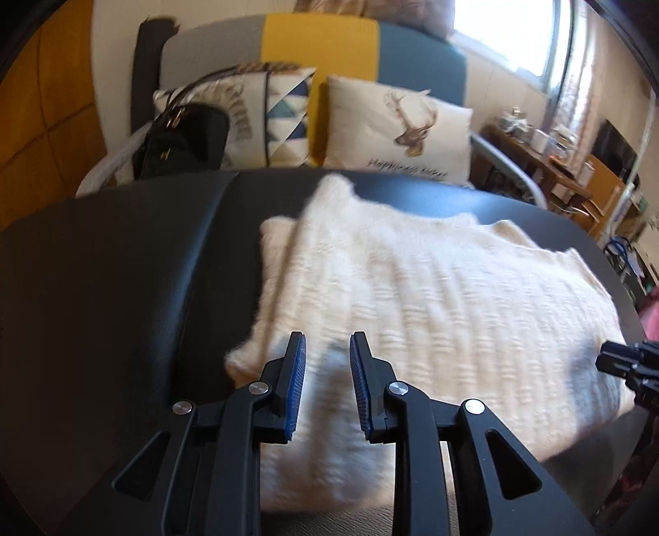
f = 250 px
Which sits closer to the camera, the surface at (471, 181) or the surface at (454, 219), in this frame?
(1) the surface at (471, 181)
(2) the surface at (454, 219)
2
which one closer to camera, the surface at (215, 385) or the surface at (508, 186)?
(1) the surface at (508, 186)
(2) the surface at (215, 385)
2
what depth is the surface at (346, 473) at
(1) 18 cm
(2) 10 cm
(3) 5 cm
2
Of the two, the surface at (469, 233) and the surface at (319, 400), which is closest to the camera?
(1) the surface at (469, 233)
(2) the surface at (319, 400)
2
